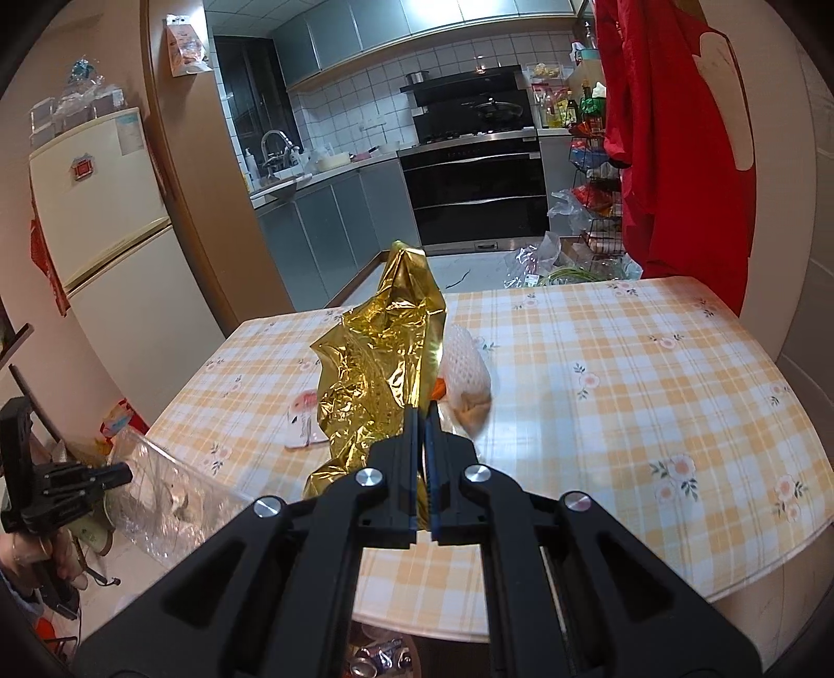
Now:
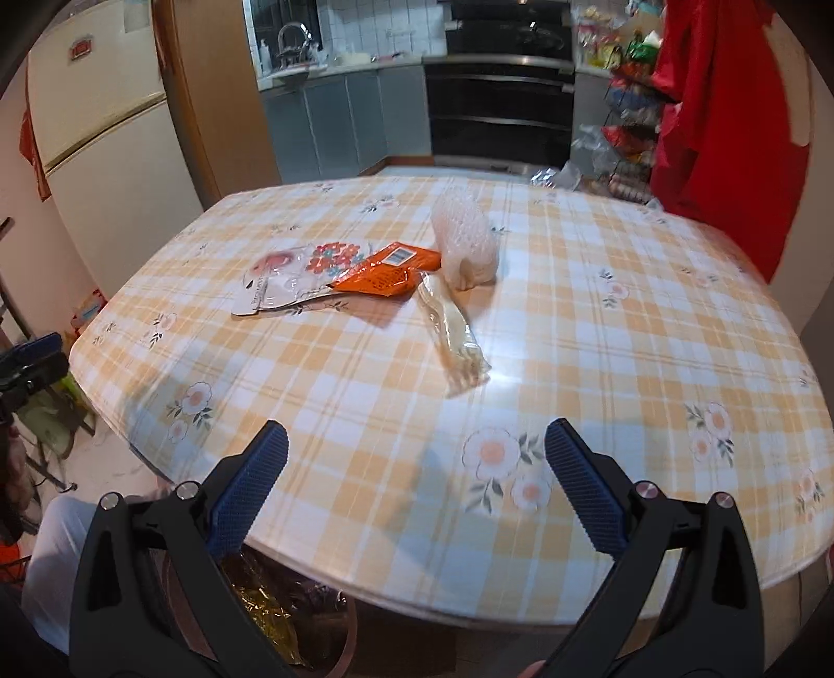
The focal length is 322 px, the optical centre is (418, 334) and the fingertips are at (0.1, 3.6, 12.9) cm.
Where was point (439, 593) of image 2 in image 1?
[475, 622]
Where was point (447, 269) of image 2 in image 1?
[451, 400]
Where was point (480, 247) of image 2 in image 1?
[474, 381]
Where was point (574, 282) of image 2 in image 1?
[553, 385]
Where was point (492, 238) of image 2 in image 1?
[482, 366]
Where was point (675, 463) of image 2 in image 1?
[642, 510]
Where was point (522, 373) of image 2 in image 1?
[516, 470]
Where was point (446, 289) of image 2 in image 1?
[453, 413]
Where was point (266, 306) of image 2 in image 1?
[314, 439]
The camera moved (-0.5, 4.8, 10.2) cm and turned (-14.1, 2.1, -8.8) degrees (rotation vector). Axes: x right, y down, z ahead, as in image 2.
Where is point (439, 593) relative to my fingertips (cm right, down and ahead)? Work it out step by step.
Match in image 1: (475, 622)
Lens distortion: too large to triangulate
Estimated depth ~ 14.0 cm
Right of the camera ~ 1.2 cm
Down from the camera ~ 14.9 cm
From the fingertips = (right, down, depth) - fingertips = (1.2, 14.9, 14.0) - (0.1, 3.6, 12.9) = (1.1, 11.3, 1.1) cm
Would the fingertips close on that exact spot? no
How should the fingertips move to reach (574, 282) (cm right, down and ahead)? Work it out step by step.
Match in image 1: (553, 385)
Lens distortion: too large to triangulate
Estimated depth ~ 31.0 cm
Right of the camera ~ 16.6 cm
Down from the camera ~ -5.4 cm
From the fingertips = (right, down, depth) - fingertips = (16.6, -5.4, 31.0) - (0.1, 3.6, 12.9) = (16.5, -9.0, 18.1) cm
Would the fingertips close on that exact spot? no
